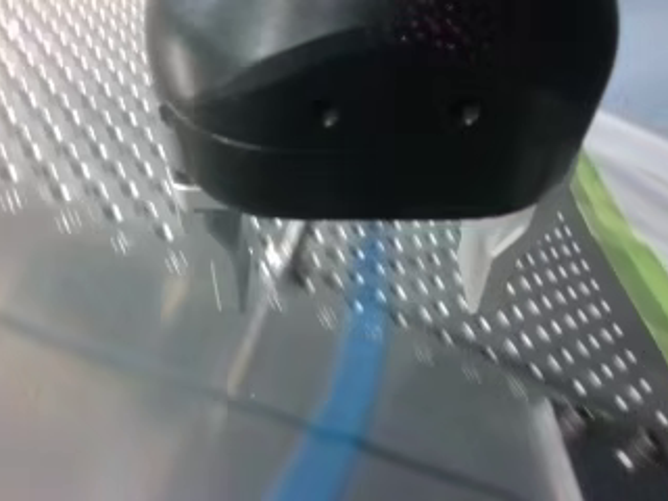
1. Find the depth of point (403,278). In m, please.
0.286 m
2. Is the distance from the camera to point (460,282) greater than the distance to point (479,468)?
yes
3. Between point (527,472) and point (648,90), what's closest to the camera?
point (527,472)
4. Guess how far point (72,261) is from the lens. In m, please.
0.210 m
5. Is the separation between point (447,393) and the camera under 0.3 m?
yes
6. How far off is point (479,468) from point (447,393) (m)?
0.032 m
